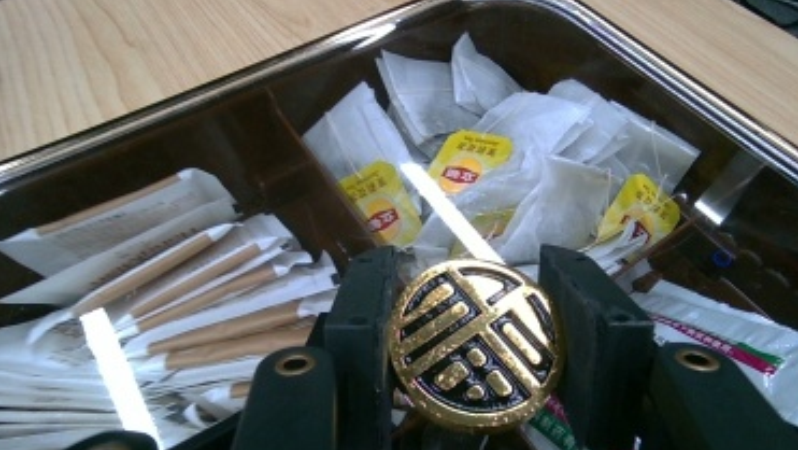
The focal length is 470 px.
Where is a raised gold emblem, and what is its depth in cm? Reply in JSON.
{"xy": [474, 343], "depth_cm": 8.2}
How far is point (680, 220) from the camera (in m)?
0.18
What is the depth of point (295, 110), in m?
0.18
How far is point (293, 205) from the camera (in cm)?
18.5
